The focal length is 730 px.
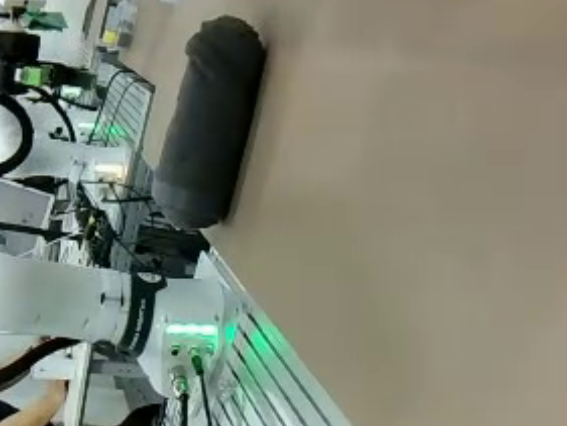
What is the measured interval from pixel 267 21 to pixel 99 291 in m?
0.49

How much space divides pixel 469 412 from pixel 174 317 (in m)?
0.76

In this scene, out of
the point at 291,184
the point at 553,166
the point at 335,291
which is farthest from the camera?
the point at 291,184

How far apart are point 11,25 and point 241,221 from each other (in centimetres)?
53.4

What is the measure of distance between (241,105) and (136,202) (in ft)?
4.93

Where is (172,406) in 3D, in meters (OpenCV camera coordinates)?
(-0.184, 0.319, 1.170)

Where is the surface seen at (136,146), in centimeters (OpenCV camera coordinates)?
(-44.0, -20.4, 216.3)

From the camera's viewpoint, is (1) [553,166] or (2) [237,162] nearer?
(1) [553,166]

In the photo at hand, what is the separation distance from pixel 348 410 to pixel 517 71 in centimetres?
23.6

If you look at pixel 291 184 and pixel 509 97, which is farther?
pixel 291 184

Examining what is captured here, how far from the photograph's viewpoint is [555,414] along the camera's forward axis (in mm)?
300

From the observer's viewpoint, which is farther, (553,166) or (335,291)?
(335,291)

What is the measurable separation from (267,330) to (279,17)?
0.42 m

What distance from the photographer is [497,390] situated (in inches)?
13.34

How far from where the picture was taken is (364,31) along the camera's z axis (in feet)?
1.78

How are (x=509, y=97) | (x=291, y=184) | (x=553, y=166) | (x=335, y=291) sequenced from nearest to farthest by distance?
1. (x=553, y=166)
2. (x=509, y=97)
3. (x=335, y=291)
4. (x=291, y=184)

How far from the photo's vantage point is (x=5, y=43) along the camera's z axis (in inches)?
38.14

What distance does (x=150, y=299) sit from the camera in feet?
3.51

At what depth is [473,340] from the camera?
36.4 centimetres

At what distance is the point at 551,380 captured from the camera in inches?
12.10

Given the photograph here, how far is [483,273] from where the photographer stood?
1.202 ft

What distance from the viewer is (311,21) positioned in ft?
2.11

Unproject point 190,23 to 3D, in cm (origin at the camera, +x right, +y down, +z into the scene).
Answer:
(-13.8, -28.7, 107.2)
